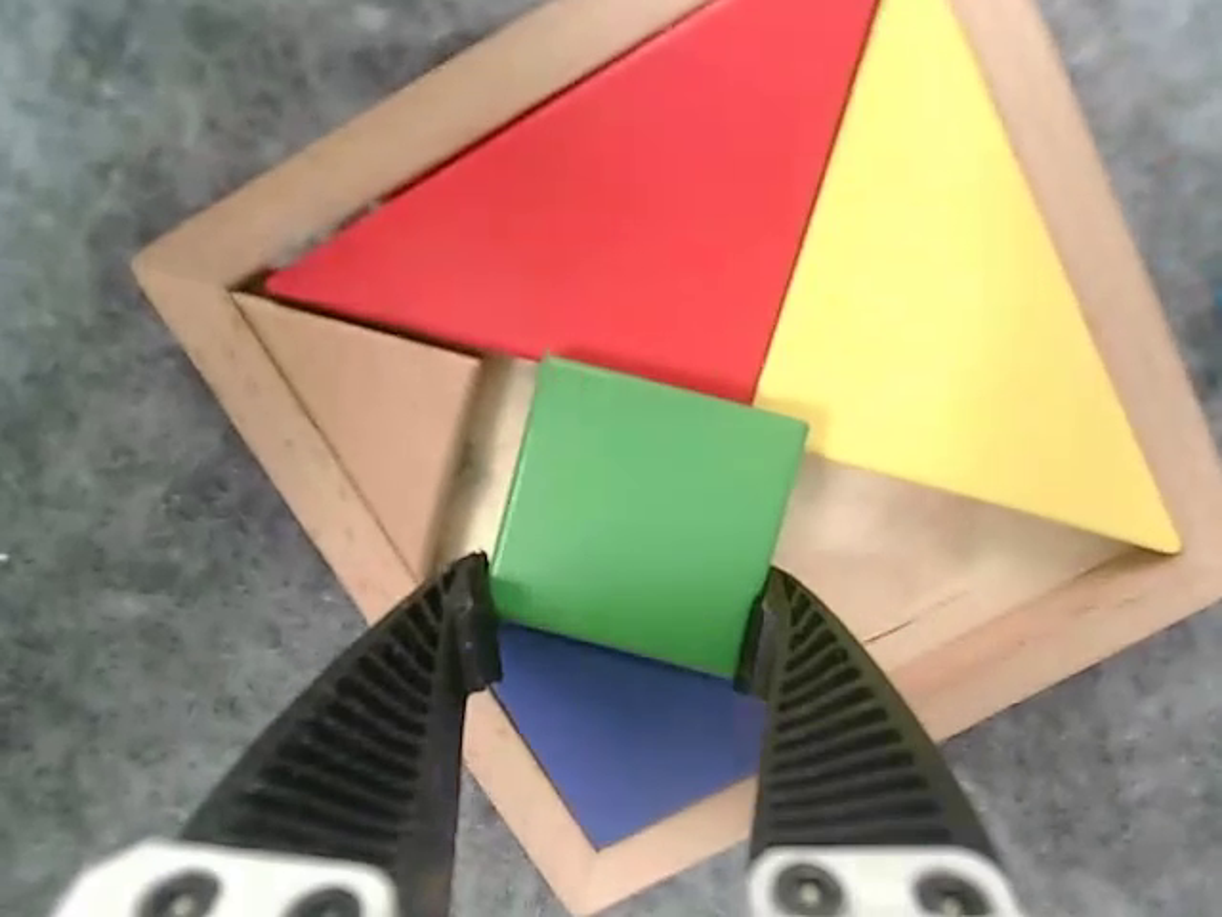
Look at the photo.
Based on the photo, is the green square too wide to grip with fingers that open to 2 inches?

no

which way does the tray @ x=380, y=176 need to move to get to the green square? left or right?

right

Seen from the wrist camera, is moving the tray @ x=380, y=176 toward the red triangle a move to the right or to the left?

right

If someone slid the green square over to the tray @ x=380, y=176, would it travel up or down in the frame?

up

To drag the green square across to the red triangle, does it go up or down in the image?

up

